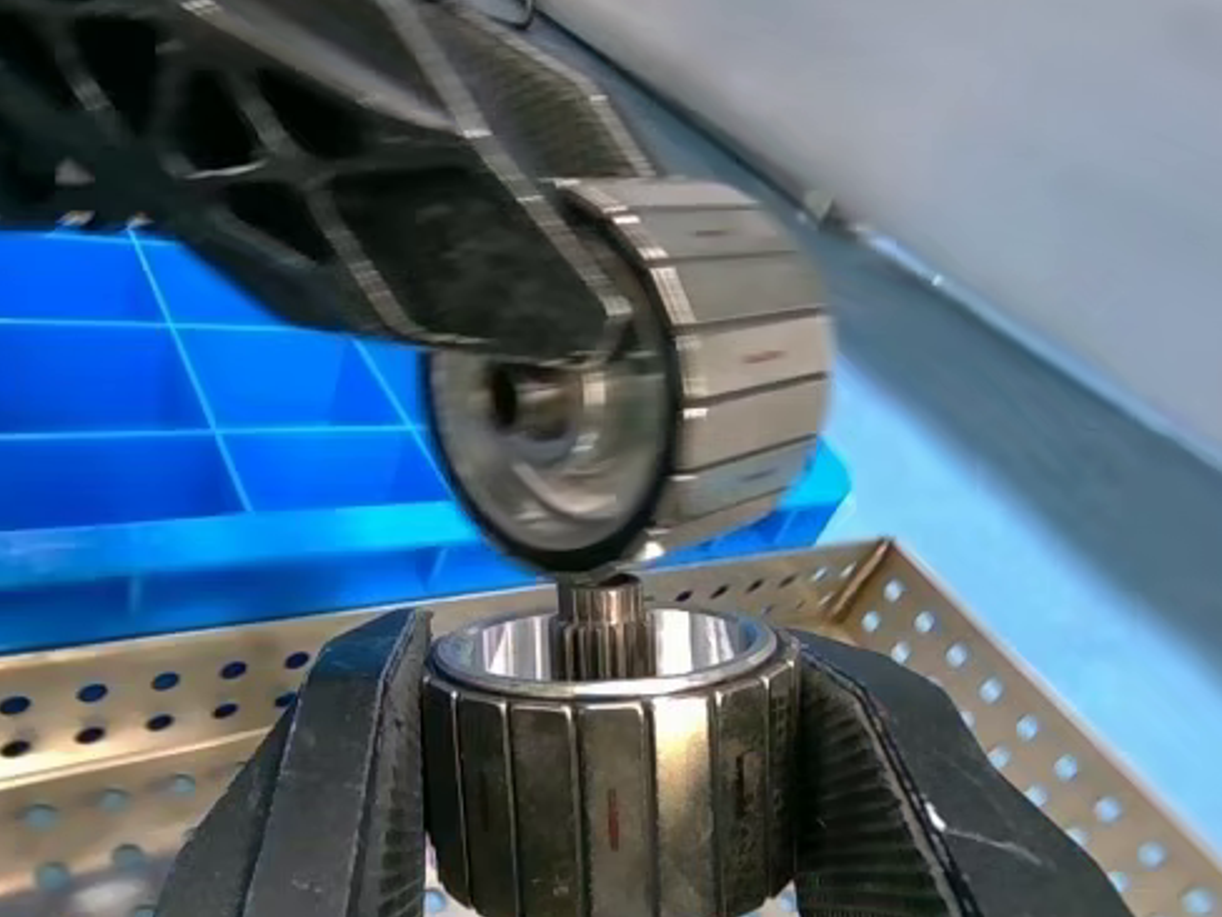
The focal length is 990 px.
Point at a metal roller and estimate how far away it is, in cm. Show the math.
Pixel: (632, 457)
Edge pixels: (509, 549), (767, 217)
Size in pixels = sqrt((767 - 509)^2 + (549 - 217)^2) = 420 px
Real size ≈ 3.8 cm
Depth = focal length * real size / size in pixels = 990 * 3.8 / 420 = 9.0 cm
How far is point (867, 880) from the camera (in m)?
0.071
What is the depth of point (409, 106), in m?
0.071
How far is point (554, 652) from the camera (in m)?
0.095
